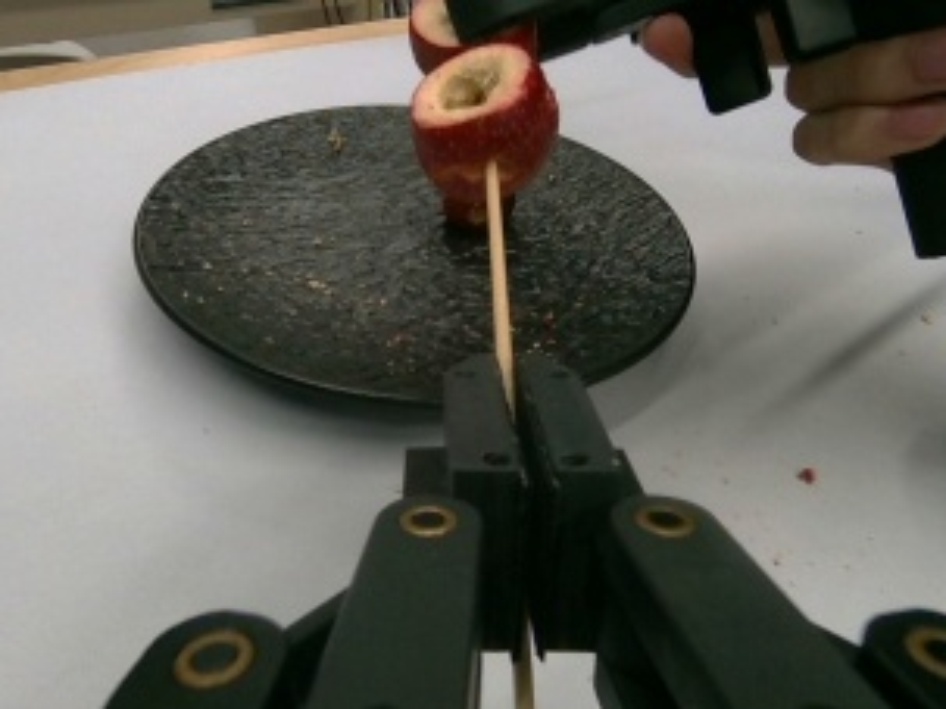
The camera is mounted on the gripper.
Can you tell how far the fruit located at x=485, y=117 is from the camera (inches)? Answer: 5.9
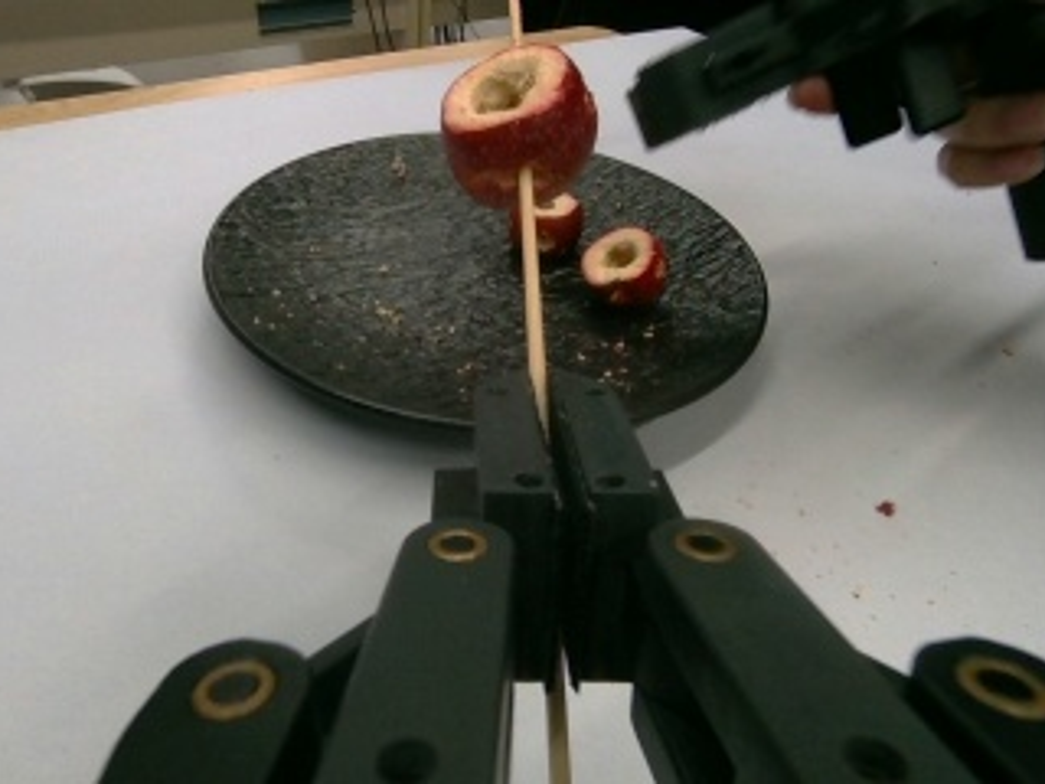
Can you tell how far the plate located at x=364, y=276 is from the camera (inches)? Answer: 10.6
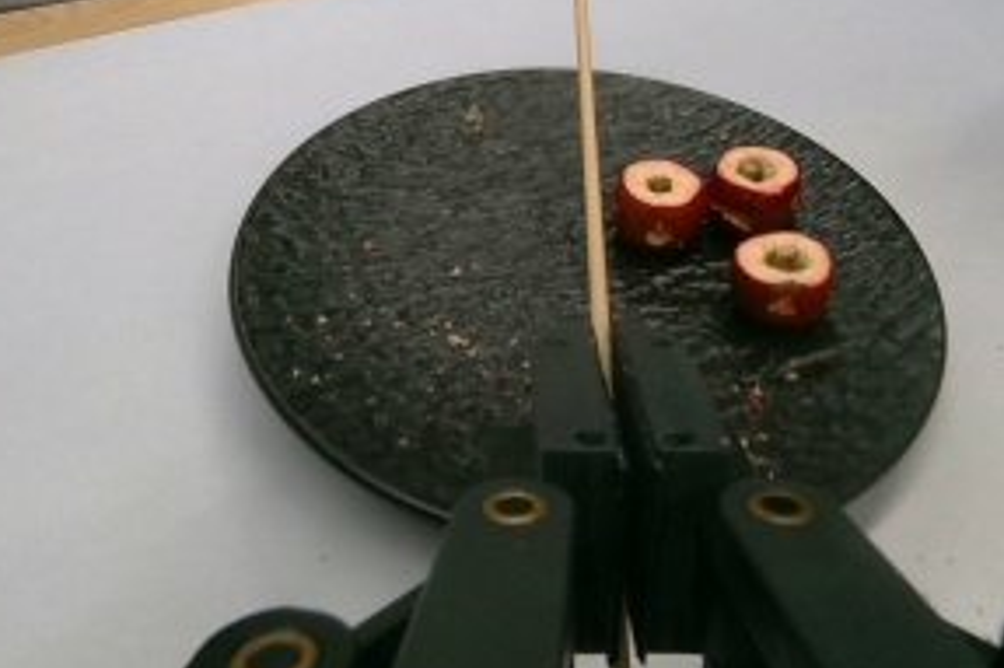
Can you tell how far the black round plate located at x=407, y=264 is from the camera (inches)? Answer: 9.3
